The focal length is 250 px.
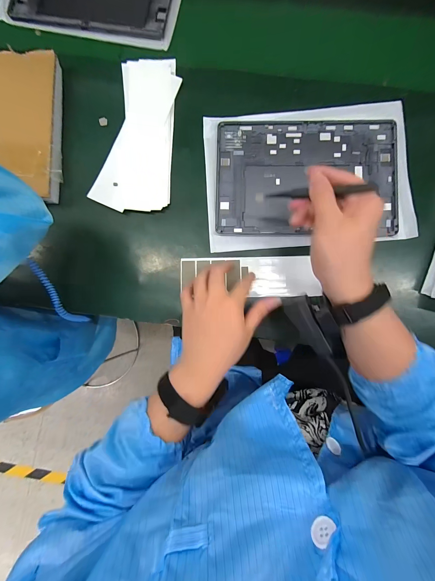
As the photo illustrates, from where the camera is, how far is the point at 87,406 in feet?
3.442

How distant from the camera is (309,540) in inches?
7.14

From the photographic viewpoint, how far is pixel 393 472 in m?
0.222

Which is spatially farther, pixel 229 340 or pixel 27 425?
pixel 27 425

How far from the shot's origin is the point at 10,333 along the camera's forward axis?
0.364m

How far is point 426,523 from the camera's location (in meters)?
0.175

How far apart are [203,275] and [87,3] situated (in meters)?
0.488

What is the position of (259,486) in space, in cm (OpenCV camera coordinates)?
(3.4, 16.0, 20.2)

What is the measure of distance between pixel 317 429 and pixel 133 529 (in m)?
0.230

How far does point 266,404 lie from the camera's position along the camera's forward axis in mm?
288

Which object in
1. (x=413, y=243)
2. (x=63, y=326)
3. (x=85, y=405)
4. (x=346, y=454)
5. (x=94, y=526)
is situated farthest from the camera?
(x=85, y=405)

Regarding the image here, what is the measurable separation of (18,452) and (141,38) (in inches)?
59.07

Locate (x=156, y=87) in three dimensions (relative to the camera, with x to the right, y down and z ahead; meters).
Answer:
(-0.091, -0.304, 0.369)

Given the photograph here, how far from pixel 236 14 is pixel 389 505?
801 millimetres

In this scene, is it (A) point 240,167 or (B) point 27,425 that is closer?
(A) point 240,167

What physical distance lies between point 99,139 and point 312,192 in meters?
0.335

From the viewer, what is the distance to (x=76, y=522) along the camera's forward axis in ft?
0.814

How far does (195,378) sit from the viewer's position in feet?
0.871

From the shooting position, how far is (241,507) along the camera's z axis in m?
0.189

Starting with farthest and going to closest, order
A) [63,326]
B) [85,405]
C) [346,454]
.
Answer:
[85,405] → [63,326] → [346,454]

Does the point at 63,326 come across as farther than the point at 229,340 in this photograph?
Yes

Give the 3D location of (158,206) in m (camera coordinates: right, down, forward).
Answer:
(-0.087, -0.123, 0.361)

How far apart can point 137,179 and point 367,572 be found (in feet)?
1.491
